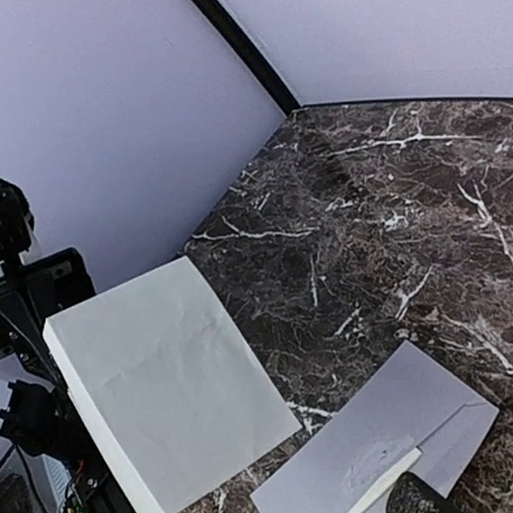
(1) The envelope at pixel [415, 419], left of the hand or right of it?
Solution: Right.
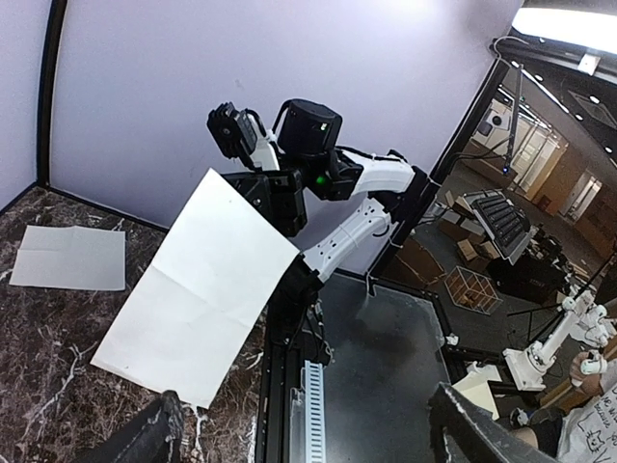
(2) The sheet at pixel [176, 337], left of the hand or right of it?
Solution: Left.
